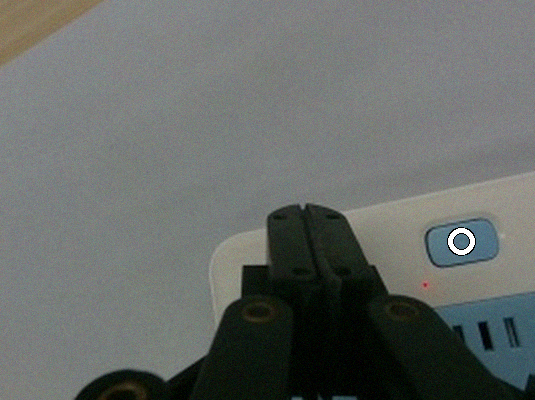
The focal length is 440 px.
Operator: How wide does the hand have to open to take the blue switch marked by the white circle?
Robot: about 0.012 meters
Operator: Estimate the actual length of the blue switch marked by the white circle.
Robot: about 0.019 meters
